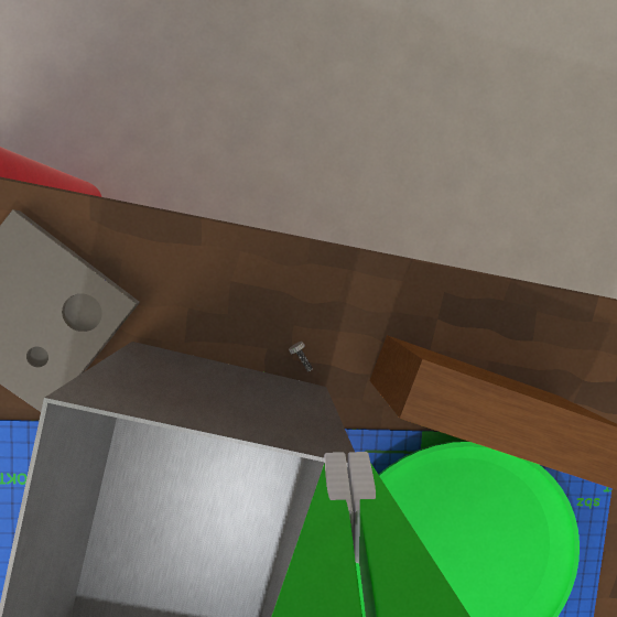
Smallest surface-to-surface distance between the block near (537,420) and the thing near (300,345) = 5.4 centimeters
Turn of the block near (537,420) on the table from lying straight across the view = 20 deg
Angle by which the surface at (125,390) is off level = 90 deg
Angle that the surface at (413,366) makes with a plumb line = 1 deg
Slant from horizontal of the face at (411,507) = 0 deg
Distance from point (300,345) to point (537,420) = 19.2 centimeters
